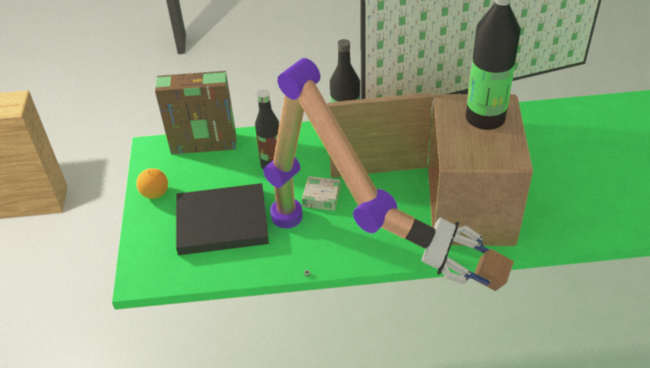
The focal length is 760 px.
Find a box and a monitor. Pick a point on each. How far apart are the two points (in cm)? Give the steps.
Box: at (221, 219), depth ≈ 178.5 cm
Monitor: at (445, 37), depth ≈ 175.5 cm
Offset across the image ≈ 67.1 cm
Depth offset = 178.5 − 175.5 = 3.0 cm
Straight-line distance = √(offset across the image² + depth offset²) = √(67.1² + 3.0²) = 67.2 cm
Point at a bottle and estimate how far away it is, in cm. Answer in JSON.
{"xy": [266, 129], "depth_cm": 182.9}
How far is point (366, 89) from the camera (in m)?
1.789
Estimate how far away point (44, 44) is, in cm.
364.1
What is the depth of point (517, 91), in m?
3.259
